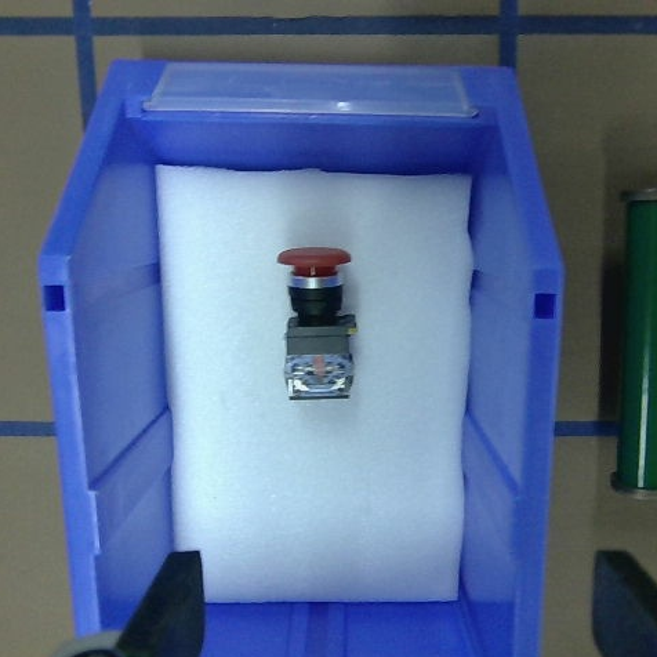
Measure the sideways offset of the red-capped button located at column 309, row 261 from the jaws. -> 3.6 cm to the left
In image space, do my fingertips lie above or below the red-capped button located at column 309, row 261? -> below
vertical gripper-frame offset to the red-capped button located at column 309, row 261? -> 7.6 cm up
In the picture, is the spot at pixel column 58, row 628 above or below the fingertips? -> below
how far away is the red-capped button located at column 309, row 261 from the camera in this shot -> 33.0 cm
